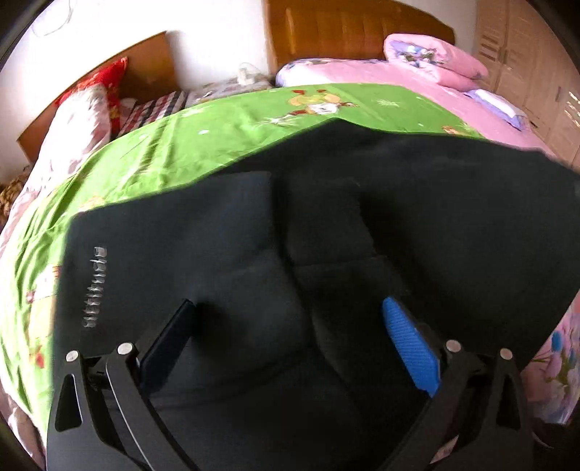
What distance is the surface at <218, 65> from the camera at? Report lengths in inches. 41.2 in.
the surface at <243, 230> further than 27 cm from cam No.
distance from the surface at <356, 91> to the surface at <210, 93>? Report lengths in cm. 98.7 cm.
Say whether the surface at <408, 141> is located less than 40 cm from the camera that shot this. Yes.
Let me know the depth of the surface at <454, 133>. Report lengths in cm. 27.9 cm.
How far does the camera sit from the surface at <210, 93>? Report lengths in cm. 99.2 cm.
